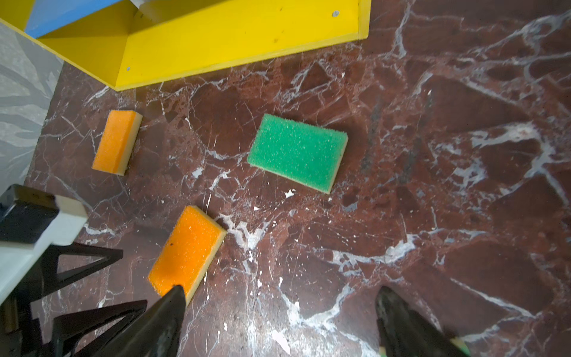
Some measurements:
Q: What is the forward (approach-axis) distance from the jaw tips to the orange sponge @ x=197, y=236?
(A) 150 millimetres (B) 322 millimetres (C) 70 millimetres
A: (A)
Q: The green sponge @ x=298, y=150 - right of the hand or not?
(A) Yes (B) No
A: (A)
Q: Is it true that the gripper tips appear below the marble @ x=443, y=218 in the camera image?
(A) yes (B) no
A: (A)
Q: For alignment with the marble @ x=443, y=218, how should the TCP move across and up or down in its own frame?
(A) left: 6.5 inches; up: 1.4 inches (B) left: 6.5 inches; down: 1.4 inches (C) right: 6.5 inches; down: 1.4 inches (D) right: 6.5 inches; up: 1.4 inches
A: (C)
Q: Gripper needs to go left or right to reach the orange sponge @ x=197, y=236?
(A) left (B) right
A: (A)
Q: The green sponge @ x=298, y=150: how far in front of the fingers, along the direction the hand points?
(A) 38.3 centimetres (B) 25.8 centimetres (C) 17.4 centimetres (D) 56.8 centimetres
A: (C)
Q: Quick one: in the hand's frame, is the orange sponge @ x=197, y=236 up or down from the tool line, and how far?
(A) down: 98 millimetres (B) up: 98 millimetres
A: (A)
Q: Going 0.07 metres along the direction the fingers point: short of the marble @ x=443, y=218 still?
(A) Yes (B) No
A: (A)
